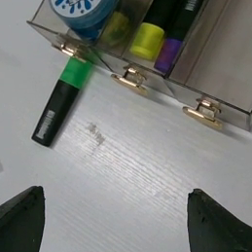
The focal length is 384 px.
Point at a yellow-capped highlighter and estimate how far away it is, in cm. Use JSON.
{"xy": [150, 37], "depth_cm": 39.2}
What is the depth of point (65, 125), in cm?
42.4
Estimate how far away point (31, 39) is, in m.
0.458
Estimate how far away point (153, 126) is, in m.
0.394
